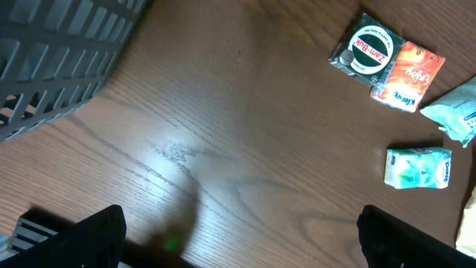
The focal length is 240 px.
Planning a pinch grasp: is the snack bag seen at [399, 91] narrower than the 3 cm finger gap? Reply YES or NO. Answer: NO
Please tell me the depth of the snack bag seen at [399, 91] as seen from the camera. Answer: 29.4 cm
